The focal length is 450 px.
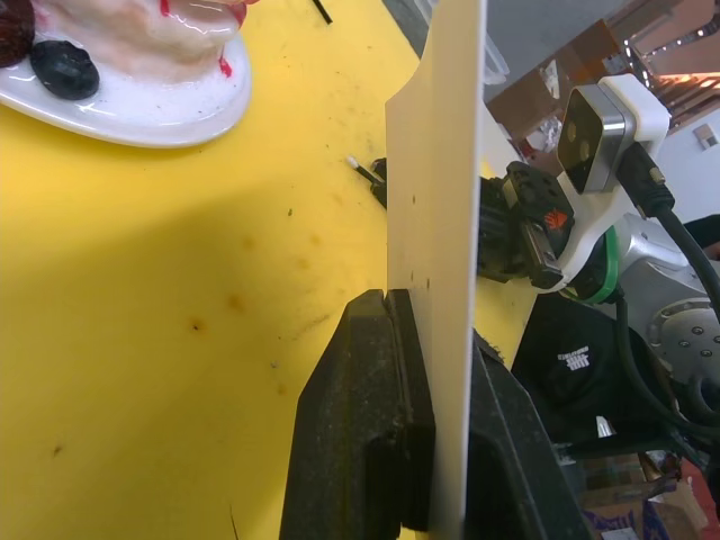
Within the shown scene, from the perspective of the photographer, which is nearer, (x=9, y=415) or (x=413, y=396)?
(x=413, y=396)

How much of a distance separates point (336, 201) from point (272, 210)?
0.044 metres

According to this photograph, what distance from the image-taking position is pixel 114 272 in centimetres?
11.3

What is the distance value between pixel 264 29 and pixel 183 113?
0.106 m

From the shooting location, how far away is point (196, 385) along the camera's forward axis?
0.376 ft

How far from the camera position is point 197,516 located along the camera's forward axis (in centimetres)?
10.1

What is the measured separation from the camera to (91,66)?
0.373 feet

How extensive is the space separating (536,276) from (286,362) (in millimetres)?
131

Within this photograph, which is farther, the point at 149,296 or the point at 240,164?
the point at 240,164

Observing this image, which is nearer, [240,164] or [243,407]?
[243,407]

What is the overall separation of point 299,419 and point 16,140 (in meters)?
0.108

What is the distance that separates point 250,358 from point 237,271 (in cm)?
2.9

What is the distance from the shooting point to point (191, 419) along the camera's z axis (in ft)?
0.360

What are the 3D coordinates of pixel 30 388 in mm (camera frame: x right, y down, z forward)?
(-69, 24, 90)

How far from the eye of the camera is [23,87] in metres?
0.105

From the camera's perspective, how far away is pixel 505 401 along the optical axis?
6.6cm

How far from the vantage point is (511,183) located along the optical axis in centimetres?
24.0

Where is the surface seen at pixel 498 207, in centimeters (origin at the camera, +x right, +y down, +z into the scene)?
(7.4, -3.6, 24.2)

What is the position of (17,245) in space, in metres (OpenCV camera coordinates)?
(-0.079, -0.006, 0.100)

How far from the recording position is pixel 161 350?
113 millimetres

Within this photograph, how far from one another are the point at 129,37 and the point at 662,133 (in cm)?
19.9

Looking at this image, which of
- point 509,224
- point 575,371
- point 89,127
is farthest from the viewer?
point 575,371

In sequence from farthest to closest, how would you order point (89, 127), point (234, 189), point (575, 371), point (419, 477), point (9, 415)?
point (575, 371) → point (234, 189) → point (89, 127) → point (9, 415) → point (419, 477)
